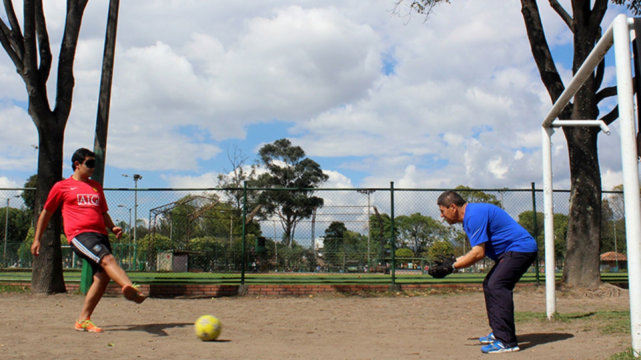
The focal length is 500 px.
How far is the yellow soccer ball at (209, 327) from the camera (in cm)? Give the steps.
Endpoints: (194, 327), (222, 327)
True span ~ 26.8 cm
Span in the image = 222 - 194 = 28 px
Depth = focal length * true span / span in the image = 500 * 26.8 / 28 = 478.6 cm
